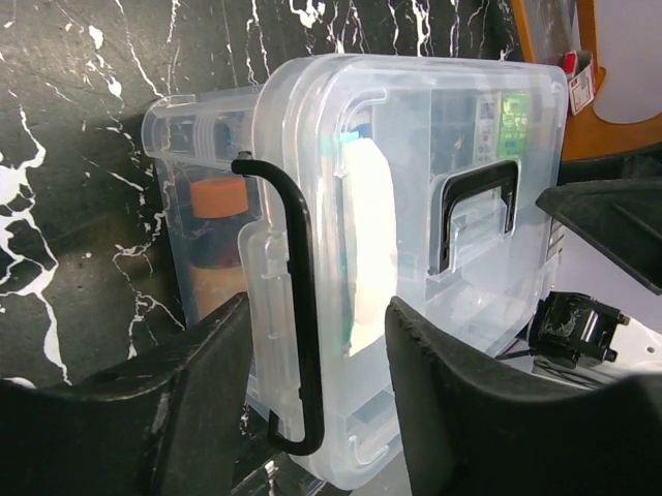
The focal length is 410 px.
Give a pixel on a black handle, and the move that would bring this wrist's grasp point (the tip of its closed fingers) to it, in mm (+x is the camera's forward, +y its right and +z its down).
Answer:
[476,212], offset (43, 74, -37)

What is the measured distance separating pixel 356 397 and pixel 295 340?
39 millimetres

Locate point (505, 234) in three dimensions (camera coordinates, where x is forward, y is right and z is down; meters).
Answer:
(0.222, 0.100, -0.009)

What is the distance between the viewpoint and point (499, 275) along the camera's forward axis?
23.3cm

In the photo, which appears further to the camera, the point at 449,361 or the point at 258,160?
the point at 258,160

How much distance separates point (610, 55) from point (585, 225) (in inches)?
20.08

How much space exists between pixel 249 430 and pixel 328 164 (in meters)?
0.248

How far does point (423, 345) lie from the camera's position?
0.306 feet

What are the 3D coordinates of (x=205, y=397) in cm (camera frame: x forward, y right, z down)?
(8.4, -2.5, 3.0)

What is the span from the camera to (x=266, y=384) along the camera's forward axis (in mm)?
150

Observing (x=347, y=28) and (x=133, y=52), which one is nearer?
(x=133, y=52)

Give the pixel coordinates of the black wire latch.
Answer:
[300, 310]

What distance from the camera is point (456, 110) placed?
0.534ft

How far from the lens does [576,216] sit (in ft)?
0.759

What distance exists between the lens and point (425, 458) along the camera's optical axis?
81 mm

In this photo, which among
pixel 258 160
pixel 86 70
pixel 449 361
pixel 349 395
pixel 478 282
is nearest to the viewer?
pixel 449 361

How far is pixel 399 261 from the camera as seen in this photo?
161mm

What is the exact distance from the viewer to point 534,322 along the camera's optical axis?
0.517 meters

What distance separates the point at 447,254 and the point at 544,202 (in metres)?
0.099
